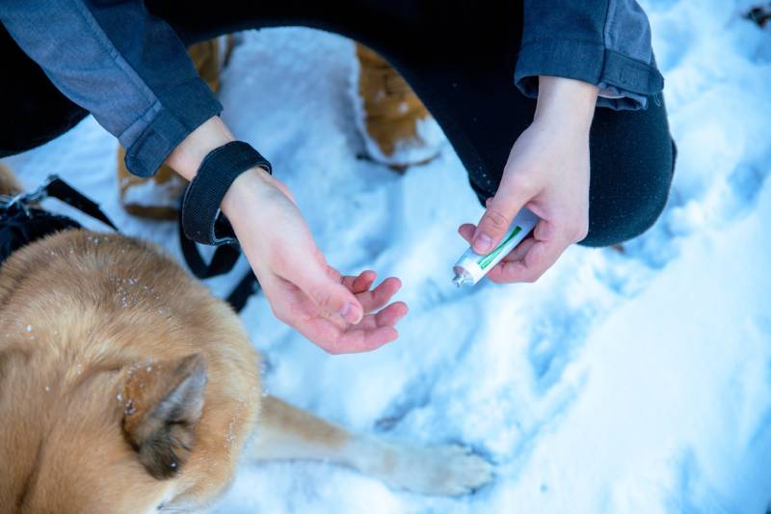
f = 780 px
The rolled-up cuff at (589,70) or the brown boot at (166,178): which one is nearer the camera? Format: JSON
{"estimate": "rolled-up cuff"}
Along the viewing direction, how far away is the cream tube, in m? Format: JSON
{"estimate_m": 0.525}
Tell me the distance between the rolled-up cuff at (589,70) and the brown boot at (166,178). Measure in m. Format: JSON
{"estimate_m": 0.482}
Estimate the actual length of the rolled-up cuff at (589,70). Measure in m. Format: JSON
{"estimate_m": 0.101}
